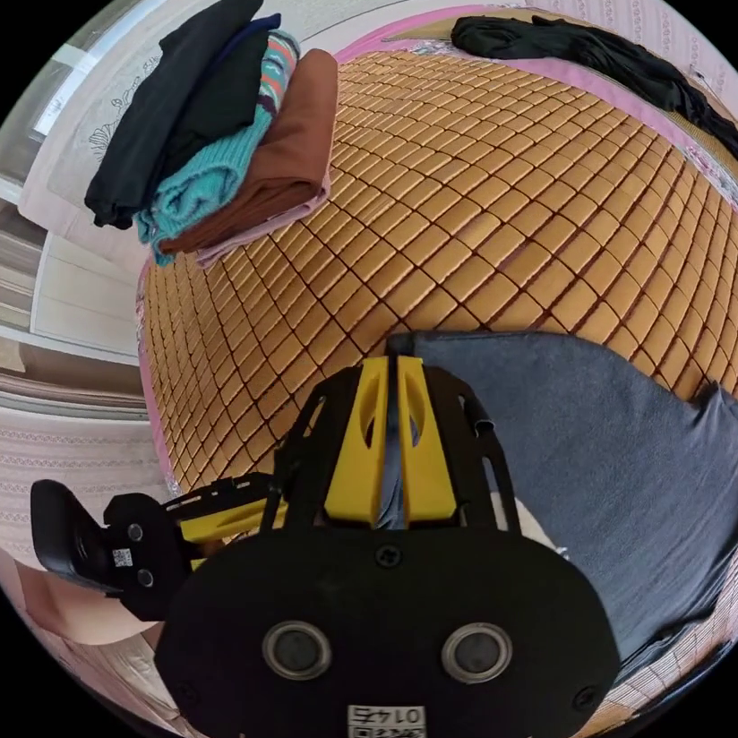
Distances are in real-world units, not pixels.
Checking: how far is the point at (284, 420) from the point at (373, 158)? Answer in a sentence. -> The distance is about 28.9 cm.
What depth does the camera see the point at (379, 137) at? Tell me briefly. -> Somewhere near 22.1 cm.
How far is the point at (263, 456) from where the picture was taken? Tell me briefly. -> 23.1 cm, roughly.
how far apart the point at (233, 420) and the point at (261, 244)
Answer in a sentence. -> I'd say 20.8 cm.
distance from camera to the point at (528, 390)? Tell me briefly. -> Approximately 13.7 cm.
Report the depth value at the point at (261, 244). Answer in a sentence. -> It's roughly 27.1 cm from the lens.
